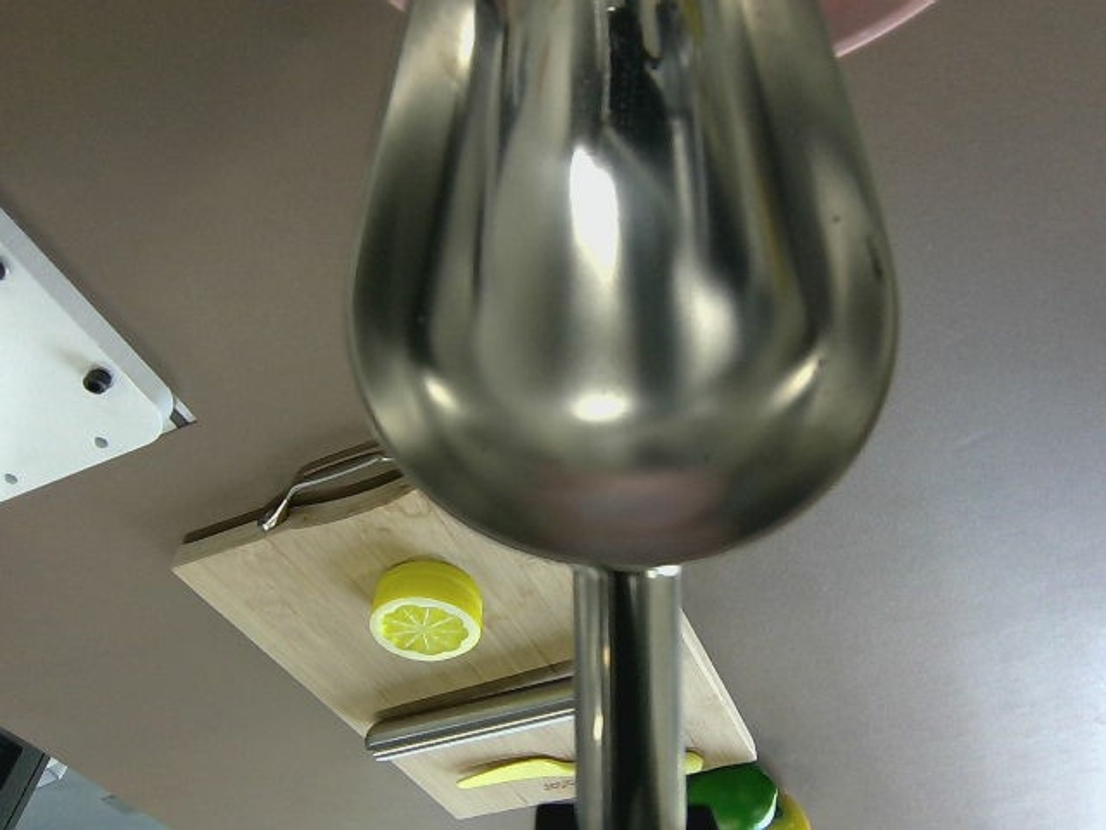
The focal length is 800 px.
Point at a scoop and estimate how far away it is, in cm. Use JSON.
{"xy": [624, 289], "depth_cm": 10.1}
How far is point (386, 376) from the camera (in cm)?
11.4
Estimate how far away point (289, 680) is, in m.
0.525
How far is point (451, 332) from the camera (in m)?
0.106
